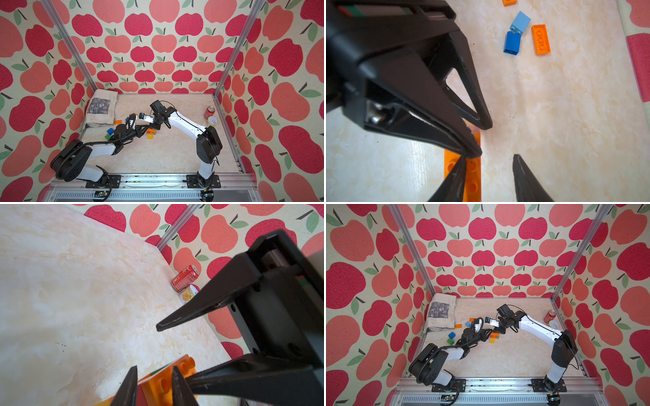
The distance between the camera and the lego at <161, 388> comes out to 3.6 inches.
In the real scene, the spot at pixel <27, 213> and the lego at <161, 388> are separated by 15.3 inches, point to point.
From the viewpoint of this photo, the spot at pixel <110, 347> is 9.2 inches away.
